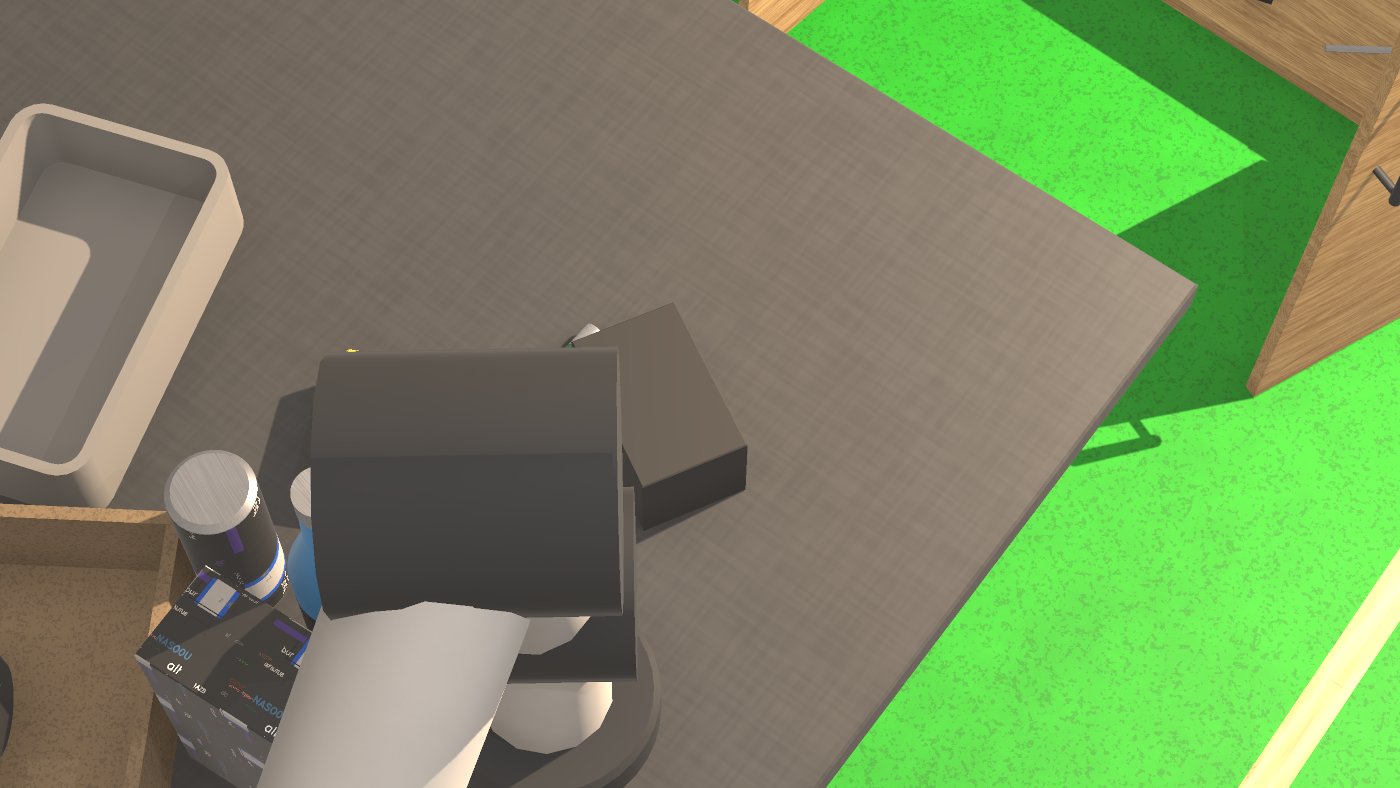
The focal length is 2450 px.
Prompt: Estimate, in the real 3D scene, the distance from the bin located at (97, 292) to the can located at (227, 523). Give it in feet. A rough figure will do.
Response: 1 ft

Prompt: need distance the box located at (671, 419) to pixel (439, 641)
A. 3 ft B. 2 ft
Response: B.

Prompt: hey which is further back, the bin located at (97, 292) or the can located at (227, 523)
A. the bin B. the can
Response: A.

